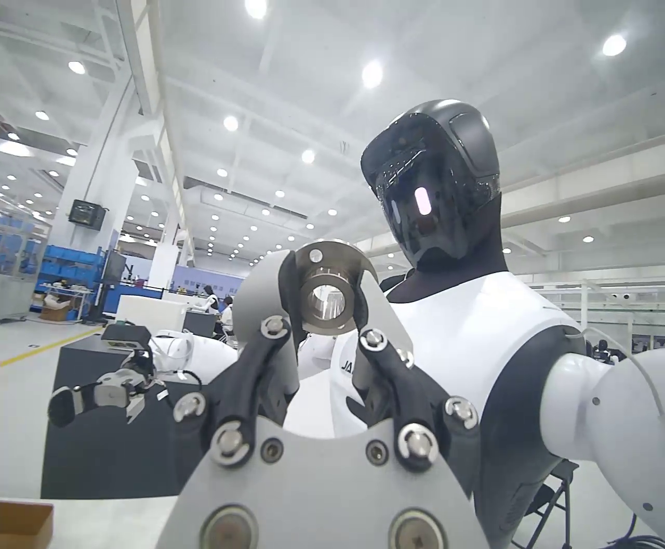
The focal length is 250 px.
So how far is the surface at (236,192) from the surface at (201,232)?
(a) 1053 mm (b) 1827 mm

b

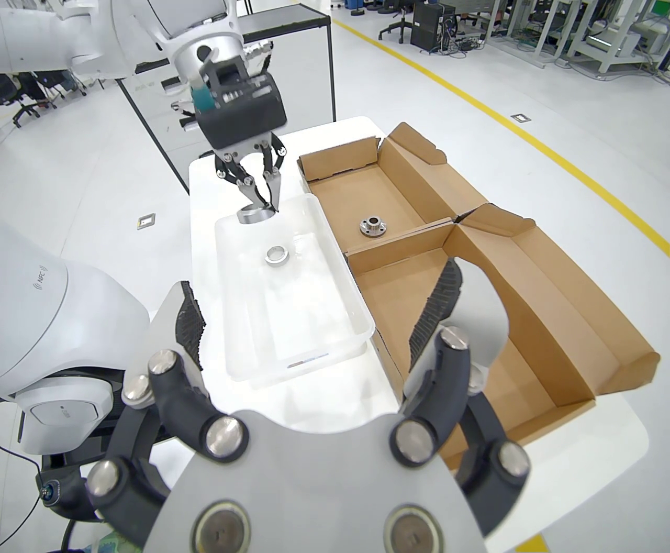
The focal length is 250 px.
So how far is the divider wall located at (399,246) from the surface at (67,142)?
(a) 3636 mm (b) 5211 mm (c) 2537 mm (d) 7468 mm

a

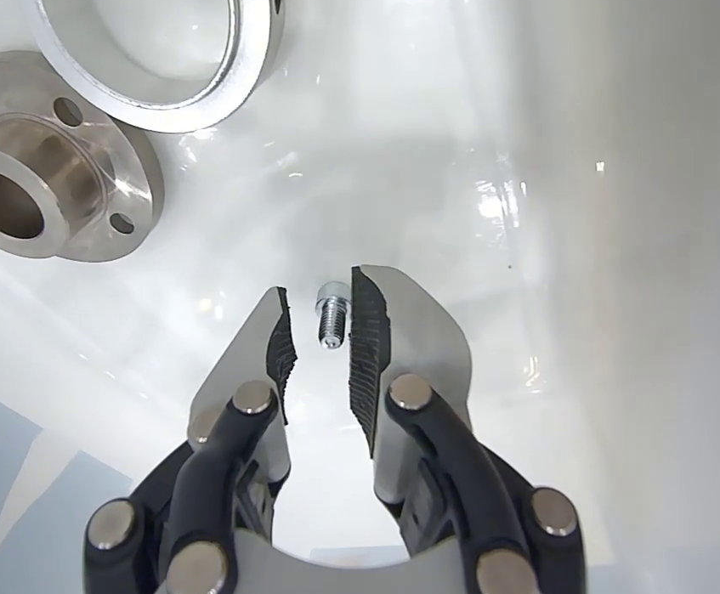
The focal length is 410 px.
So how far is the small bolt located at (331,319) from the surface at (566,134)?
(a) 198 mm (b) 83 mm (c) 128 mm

b

